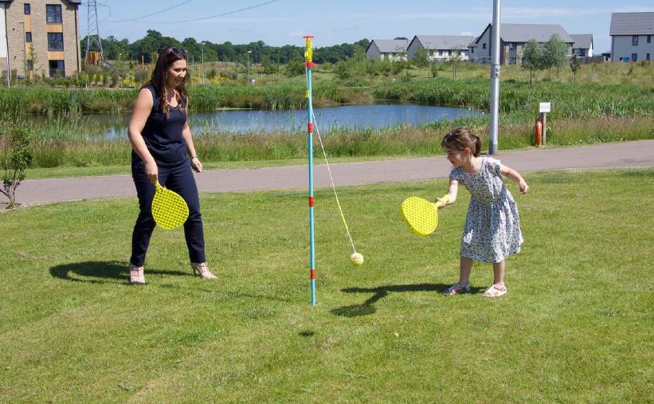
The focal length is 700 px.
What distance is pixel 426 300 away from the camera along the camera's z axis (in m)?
6.00

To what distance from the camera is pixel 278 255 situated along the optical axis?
7776mm

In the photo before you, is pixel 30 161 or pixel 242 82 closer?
pixel 30 161

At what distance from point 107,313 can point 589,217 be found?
631 cm

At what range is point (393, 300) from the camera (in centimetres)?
605

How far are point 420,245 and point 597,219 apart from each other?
2.65m

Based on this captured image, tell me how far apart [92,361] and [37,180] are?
10.9 m

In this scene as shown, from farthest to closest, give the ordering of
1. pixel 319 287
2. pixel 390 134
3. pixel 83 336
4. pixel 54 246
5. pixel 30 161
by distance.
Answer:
pixel 390 134
pixel 30 161
pixel 54 246
pixel 319 287
pixel 83 336

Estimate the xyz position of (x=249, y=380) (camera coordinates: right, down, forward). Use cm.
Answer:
(-50, 116, 457)

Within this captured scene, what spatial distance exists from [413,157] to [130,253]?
11597 millimetres

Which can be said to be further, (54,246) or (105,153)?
(105,153)

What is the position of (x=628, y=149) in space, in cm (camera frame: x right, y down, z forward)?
(823, -144, 1907)

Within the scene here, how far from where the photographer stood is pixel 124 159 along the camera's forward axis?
19.2m

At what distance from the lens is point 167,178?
652cm

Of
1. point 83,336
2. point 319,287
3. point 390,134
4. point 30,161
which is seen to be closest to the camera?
point 83,336

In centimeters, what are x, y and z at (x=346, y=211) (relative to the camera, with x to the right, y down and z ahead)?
(28, 14, 1030)

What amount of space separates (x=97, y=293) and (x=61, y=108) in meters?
43.7

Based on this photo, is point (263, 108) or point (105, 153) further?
point (263, 108)

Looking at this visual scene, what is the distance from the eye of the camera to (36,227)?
9.68m

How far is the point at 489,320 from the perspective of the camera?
5.45 meters

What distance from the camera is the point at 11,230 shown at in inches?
374

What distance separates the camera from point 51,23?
225 ft

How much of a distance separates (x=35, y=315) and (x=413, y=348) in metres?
3.21
